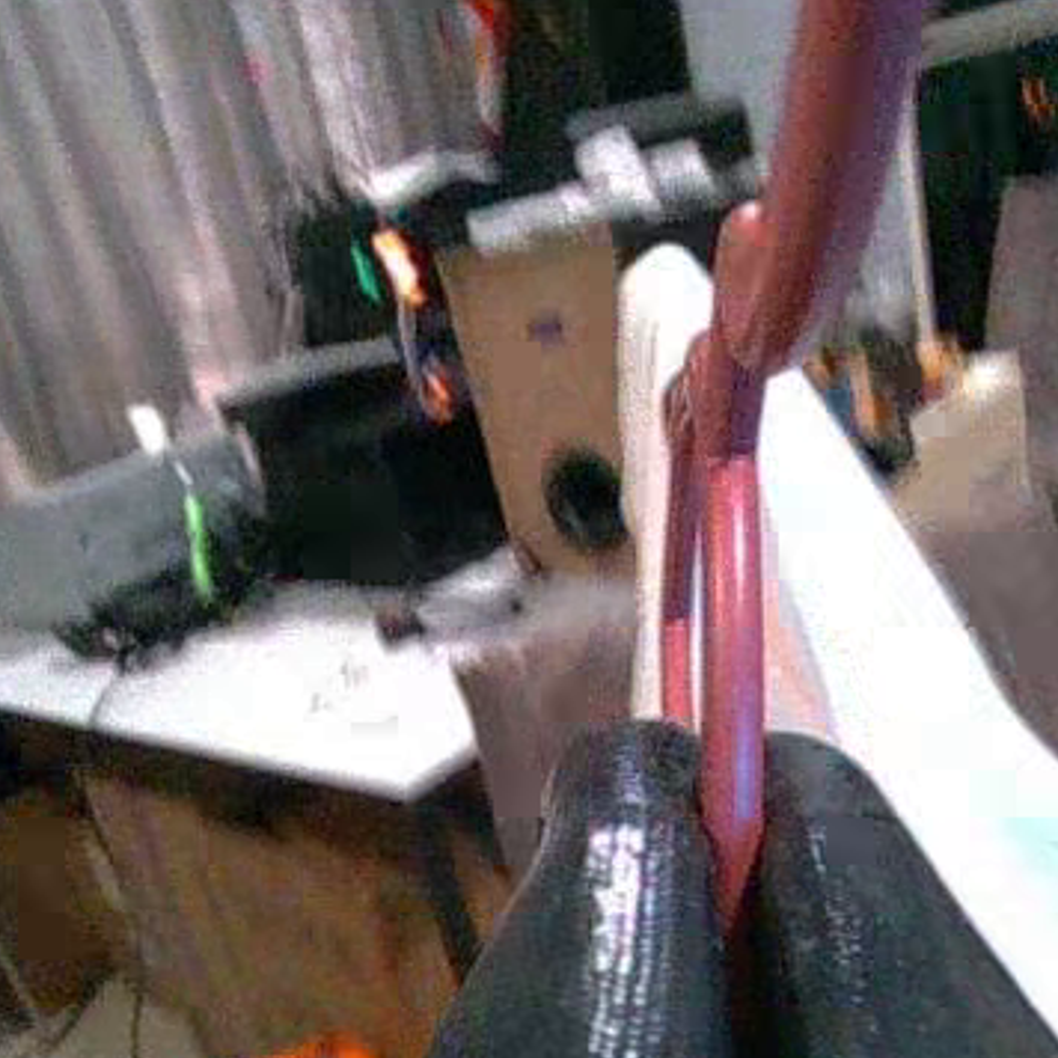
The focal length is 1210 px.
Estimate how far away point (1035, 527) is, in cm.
71.0
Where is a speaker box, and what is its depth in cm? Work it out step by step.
Location: (560, 479)
Endpoints: (526, 251), (573, 572)
Size in the image = sqrt((573 - 526)^2 + (572 - 251)^2) = 324 px
Actual size: about 32.6 cm
Depth = focal length * actual size / size in the image = 1210 * 32.6 / 324 = 121.7 cm
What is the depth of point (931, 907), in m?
0.072
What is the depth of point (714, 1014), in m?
0.065
